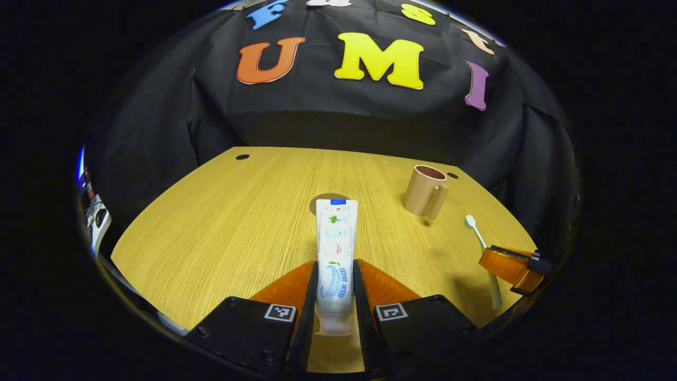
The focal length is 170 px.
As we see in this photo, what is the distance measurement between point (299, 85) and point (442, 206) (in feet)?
2.12

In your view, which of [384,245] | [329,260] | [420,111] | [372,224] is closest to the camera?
[329,260]

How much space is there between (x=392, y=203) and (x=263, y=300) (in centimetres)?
32.6

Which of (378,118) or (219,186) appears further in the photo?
(378,118)

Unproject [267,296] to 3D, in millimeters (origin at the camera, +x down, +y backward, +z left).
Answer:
(72, -83, 43)

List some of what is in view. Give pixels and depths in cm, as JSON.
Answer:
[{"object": "toothpaste", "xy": [335, 248], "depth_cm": 12.9}, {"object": "cup", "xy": [424, 190], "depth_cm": 29.5}]

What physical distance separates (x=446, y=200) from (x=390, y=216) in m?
0.21

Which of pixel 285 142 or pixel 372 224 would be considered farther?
pixel 285 142

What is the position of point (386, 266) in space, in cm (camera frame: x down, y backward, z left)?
(11.5, -21.4, -7.3)

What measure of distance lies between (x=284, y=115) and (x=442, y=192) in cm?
59.5

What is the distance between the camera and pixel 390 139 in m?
0.62

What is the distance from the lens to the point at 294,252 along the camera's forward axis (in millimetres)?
226

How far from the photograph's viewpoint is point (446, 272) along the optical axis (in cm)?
19.7

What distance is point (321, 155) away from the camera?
57.8cm

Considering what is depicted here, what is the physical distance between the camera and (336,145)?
635 millimetres

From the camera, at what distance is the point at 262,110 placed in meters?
0.54

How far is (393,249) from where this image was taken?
243 millimetres

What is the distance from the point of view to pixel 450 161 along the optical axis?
0.65m
